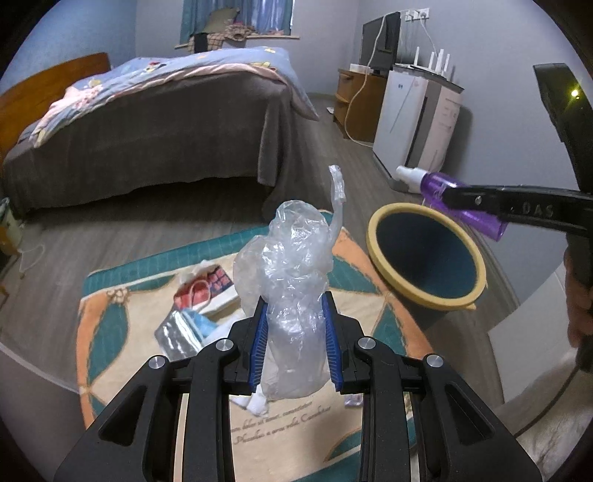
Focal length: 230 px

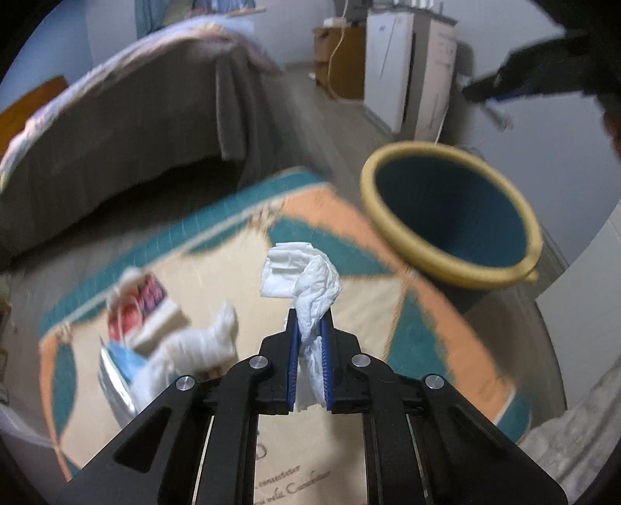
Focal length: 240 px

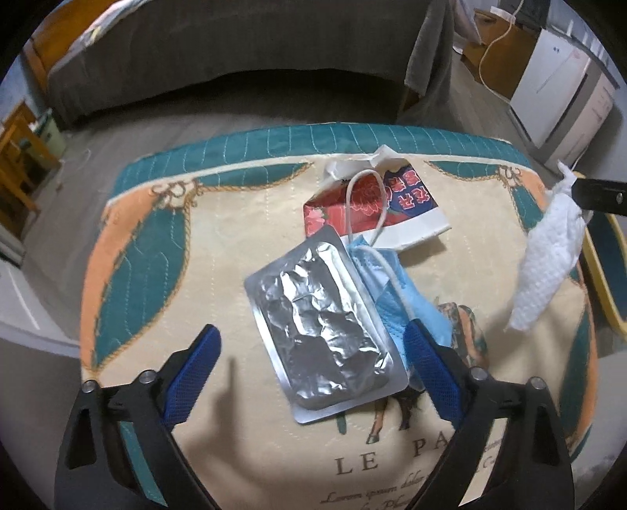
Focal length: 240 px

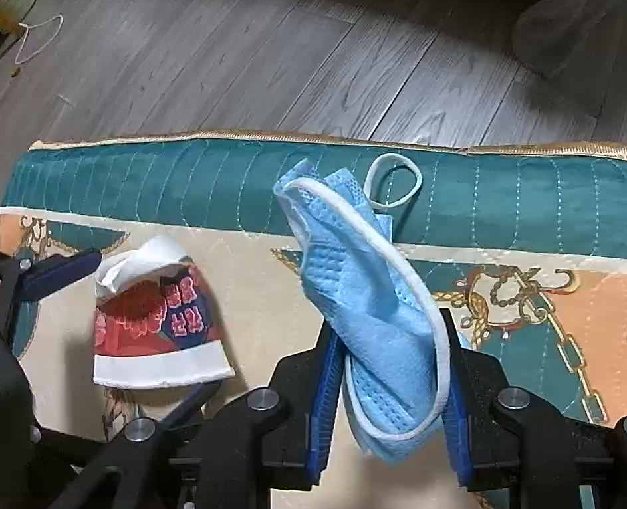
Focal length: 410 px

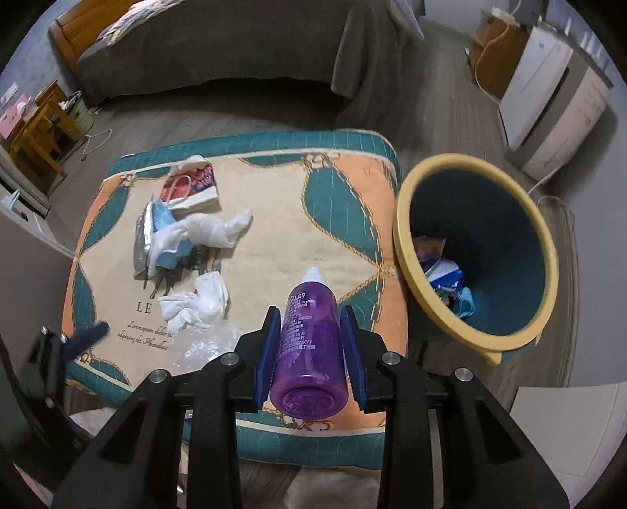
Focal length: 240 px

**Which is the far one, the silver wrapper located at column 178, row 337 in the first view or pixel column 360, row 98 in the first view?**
Pixel column 360, row 98 in the first view.

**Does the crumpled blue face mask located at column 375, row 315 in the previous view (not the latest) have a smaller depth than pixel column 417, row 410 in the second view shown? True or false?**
False.

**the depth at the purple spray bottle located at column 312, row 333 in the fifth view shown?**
About 101 millimeters.

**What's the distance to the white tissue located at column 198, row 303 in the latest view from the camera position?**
About 231 millimeters.

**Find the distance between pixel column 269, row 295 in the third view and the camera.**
About 133 millimeters.

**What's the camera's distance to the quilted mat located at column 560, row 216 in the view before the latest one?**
About 153 millimeters.

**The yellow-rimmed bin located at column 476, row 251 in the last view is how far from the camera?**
About 369 millimeters.

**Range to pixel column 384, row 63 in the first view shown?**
About 944 millimeters.

